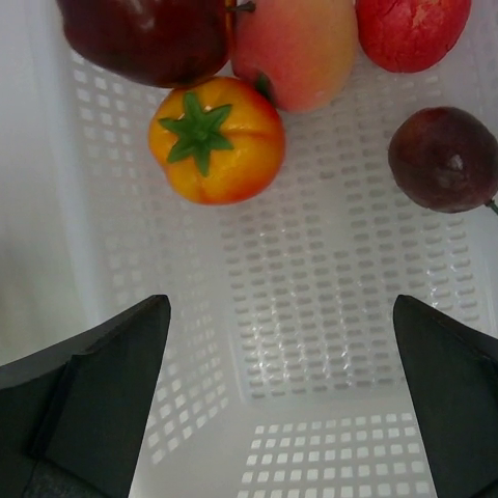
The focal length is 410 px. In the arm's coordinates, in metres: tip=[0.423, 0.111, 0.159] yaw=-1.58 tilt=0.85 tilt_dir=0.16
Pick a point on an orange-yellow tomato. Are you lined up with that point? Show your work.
Orange-yellow tomato: at (216, 134)
Where the gripper would land, going straight down: (321, 274)
Offset right in the image ≈ -0.050 m
Offset up in the image ≈ 0.084 m
Image right, in the arm's axes = (cos(yaw), sin(yaw)) = (cos(-1.58), sin(-1.58)) = (-0.009, -1.000)
Image up, in the arm's axes = (-sin(yaw), cos(yaw)) = (1.000, -0.009)
Move = offset right · image right + offset up · image up = -0.050 · (-0.009, -1.000) + 0.084 · (1.000, -0.009) = (0.084, 0.049) m
Target = tip + move = (0.423, 0.111) + (0.084, 0.049) = (0.507, 0.160) m
Distance to move = √(0.084² + 0.049²) = 0.097 m
Lined up (within 0.02 m)? 0.097 ≥ 0.02, so no
